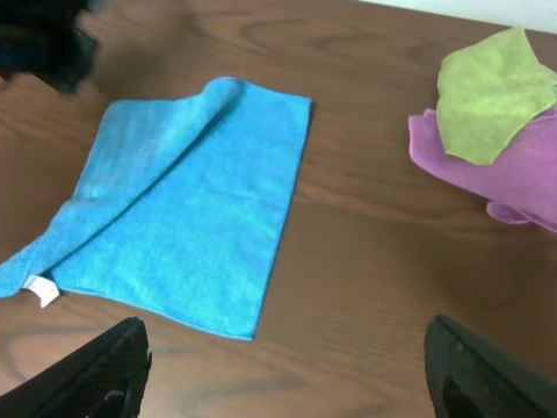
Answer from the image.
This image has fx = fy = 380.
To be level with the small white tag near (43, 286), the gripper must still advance 240 mm.
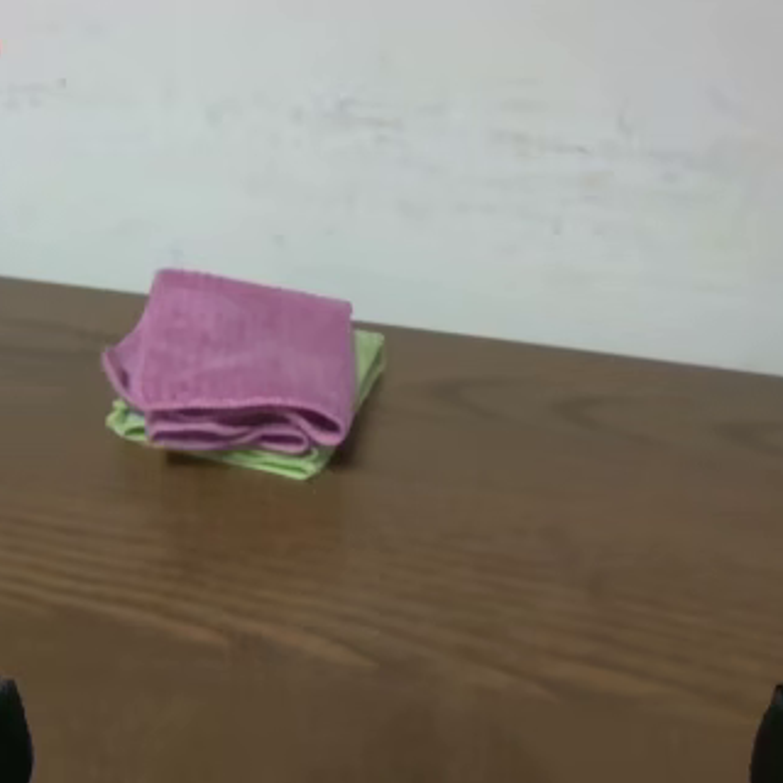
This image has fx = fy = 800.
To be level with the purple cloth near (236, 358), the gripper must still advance 333 mm.
